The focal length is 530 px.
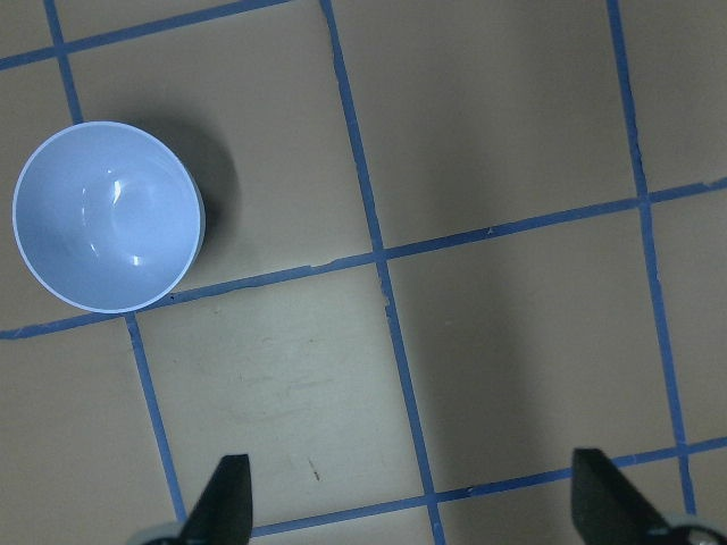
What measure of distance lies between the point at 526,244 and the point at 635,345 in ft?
0.472

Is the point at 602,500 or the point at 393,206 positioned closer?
the point at 602,500

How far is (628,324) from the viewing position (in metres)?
0.492

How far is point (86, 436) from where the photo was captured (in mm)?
516

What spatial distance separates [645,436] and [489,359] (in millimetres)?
173

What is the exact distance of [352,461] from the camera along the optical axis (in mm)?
517

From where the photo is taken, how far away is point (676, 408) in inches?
19.91

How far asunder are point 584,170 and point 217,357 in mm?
374

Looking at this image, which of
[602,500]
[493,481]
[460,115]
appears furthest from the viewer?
[493,481]

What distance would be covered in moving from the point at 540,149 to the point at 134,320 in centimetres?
40.0

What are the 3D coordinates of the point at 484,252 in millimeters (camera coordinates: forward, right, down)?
(480, 101, -16)

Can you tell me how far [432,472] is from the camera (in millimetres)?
524

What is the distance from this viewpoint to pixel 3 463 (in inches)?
20.57

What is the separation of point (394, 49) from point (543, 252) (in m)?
0.220

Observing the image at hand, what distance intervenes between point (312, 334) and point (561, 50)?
0.329m

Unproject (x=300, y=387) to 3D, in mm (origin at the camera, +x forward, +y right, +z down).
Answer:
(505, -69, 111)

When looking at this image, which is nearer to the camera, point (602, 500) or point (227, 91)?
point (602, 500)

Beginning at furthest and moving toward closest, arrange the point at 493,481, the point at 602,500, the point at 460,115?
the point at 493,481
the point at 460,115
the point at 602,500

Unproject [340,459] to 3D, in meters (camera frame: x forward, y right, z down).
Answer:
(0.517, -0.032, 0.183)

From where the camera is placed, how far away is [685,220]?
47.2 cm

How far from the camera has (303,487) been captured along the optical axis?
1.713 feet

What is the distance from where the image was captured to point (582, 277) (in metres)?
0.484

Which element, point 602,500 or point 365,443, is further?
point 365,443
